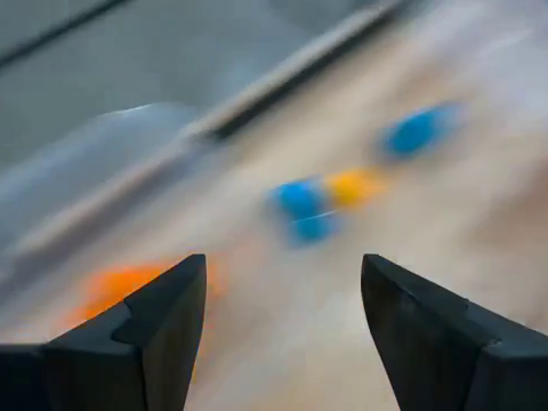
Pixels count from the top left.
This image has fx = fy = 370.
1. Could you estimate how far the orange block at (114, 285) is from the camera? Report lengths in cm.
30.4 cm
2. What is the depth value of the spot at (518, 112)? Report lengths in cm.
46.9 cm
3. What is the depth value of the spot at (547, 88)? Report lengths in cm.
48.9 cm
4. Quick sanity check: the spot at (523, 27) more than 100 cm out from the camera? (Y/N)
N
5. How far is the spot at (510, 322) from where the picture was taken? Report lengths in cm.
6.9 cm
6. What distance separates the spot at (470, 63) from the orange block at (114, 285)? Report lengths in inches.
19.7 in
